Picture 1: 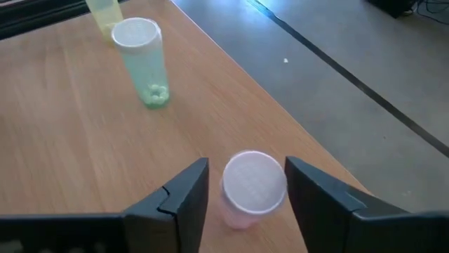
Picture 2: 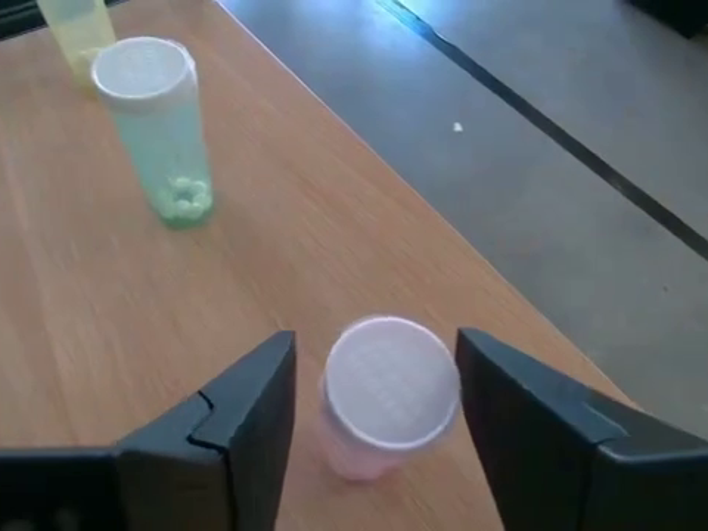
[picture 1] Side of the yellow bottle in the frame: left.
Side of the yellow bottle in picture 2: left.
